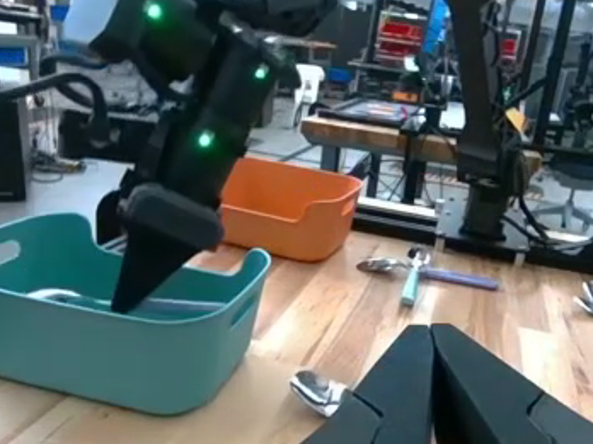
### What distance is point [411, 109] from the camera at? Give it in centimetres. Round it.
206 centimetres

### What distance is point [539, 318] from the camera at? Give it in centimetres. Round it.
54 centimetres

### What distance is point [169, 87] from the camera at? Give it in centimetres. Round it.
38 centimetres

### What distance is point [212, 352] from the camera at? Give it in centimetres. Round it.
37 centimetres

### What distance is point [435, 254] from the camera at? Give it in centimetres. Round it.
70 centimetres

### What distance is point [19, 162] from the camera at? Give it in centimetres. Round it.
344 centimetres

